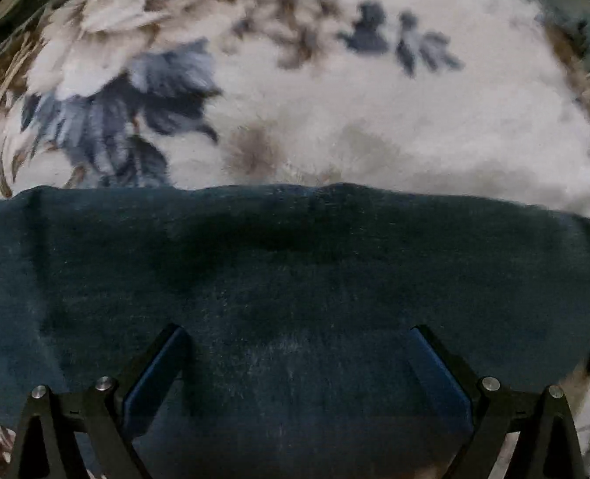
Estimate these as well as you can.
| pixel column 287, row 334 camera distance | 12 centimetres. |
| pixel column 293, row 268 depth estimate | 13 centimetres. |
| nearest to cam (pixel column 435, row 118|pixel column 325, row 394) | Pixel column 325, row 394. |
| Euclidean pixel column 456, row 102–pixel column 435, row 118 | 2 centimetres. |
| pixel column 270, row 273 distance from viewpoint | 13 centimetres. |
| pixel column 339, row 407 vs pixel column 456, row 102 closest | Pixel column 339, row 407. |
